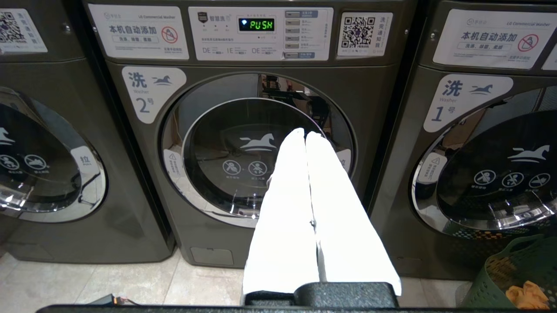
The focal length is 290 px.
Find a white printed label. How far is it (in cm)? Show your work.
Pixel: (140, 28)
Endpoints: (98, 30), (184, 33)
Apparent size = √((184 − 98)² + (33 − 30)²) = 86 px
Actual size ≈ 18.3 cm
Distance from the camera = focal length × actual size ÷ apparent size = 290 × 18.3 ÷ 86 = 61.7 cm
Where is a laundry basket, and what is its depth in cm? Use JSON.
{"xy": [523, 263], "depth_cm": 101.6}
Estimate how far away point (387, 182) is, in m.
0.859
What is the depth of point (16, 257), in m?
1.206
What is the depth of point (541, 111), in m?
0.656
